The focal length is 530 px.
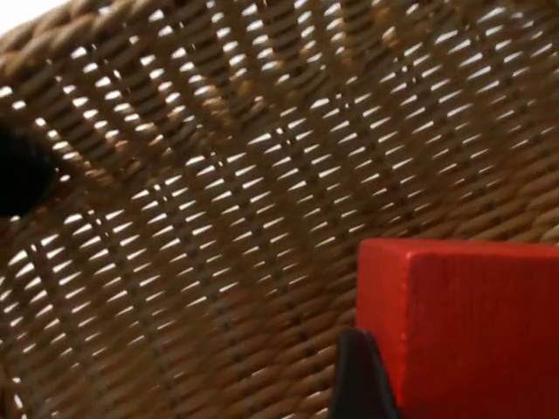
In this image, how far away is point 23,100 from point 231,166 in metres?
0.07

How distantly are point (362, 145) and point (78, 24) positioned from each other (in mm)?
108

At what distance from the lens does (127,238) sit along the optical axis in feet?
0.67

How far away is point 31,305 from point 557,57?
0.22 meters

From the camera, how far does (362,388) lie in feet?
0.30

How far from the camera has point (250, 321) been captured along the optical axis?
0.653ft

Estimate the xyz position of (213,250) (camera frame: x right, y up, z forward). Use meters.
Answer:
(-0.025, -0.010, 0.204)

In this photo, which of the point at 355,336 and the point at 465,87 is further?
the point at 465,87

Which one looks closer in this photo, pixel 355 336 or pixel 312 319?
pixel 355 336

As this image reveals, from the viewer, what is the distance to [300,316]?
20.0cm

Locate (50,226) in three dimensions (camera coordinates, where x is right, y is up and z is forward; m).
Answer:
(-0.086, -0.001, 0.202)

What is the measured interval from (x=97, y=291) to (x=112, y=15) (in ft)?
0.32

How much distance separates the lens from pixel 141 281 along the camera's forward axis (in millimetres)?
202

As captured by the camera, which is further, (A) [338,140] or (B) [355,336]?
(A) [338,140]

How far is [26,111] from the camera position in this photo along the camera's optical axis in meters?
0.17

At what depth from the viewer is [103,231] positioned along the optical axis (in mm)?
204

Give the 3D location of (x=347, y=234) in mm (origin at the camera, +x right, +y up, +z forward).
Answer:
(26, -4, 204)

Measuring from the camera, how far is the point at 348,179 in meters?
0.21

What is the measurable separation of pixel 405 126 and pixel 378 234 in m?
0.04

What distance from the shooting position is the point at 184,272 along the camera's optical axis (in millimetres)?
203

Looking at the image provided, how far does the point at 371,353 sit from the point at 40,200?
14.0cm
